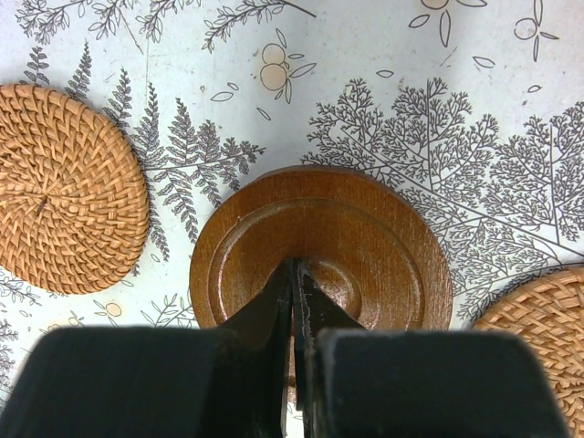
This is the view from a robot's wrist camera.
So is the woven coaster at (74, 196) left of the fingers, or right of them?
left
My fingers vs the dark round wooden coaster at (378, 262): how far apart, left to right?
right: 1.3 inches
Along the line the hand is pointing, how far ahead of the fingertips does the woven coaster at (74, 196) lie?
1.1 inches
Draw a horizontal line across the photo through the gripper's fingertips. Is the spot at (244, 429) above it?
no
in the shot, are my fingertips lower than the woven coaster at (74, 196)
yes
